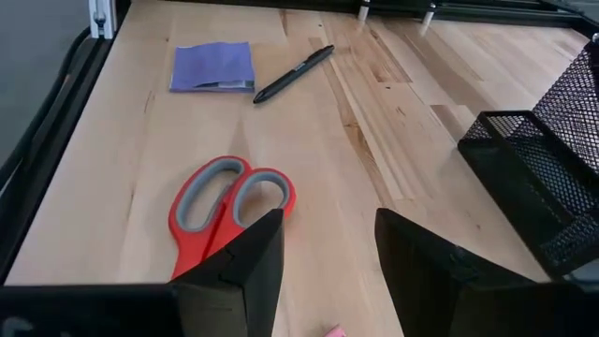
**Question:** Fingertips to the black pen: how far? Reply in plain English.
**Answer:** Distance is 0.272 m.

